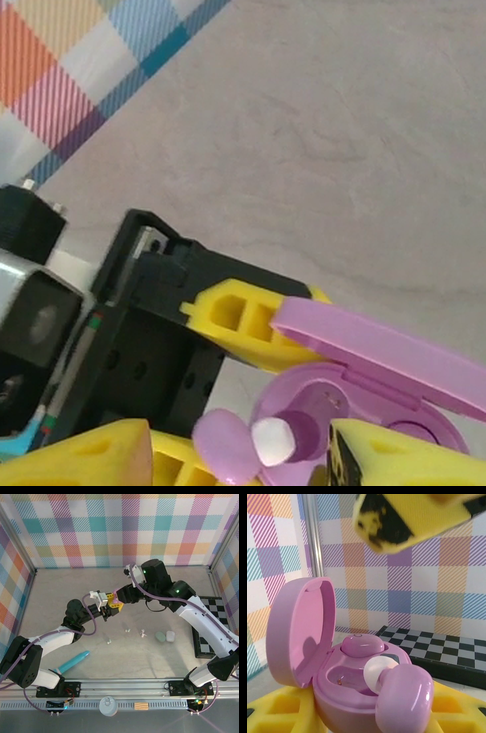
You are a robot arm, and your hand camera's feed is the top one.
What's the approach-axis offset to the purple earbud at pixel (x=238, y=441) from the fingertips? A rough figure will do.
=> 3 centimetres from the fingertips.
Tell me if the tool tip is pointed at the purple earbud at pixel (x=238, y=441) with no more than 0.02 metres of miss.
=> nope
